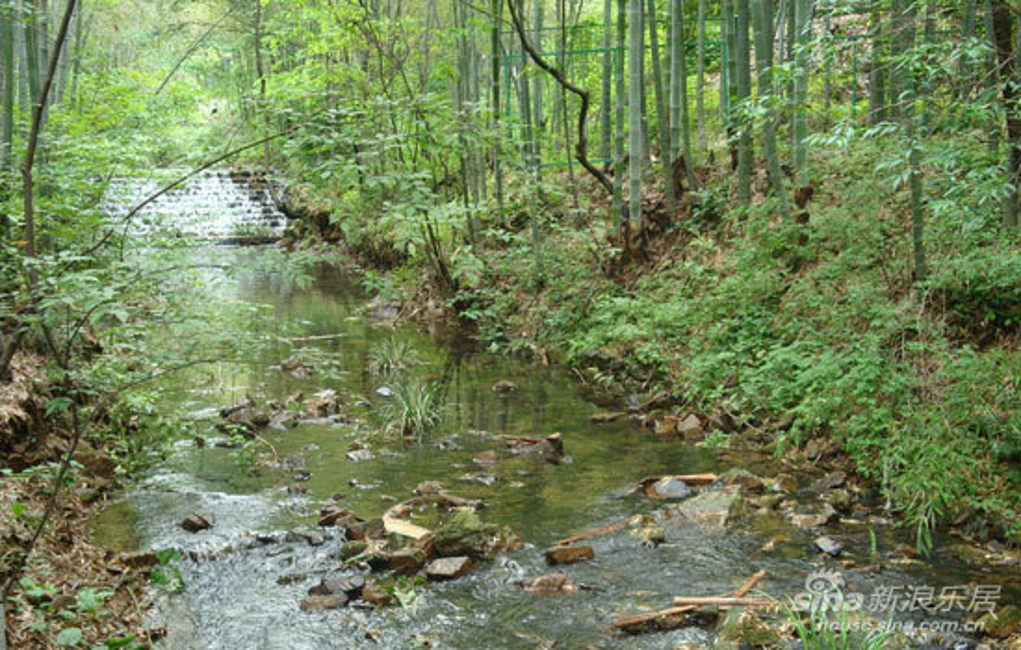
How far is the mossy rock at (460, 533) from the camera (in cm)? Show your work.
Endpoints: (434, 532), (496, 532)
True size ≈ 36.8 cm
Size in the image = 496 - 434 = 62 px
Focal length ≈ 740 px
Depth = focal length · true size / size in the image = 740 · 36.8 / 62 = 439.2 cm
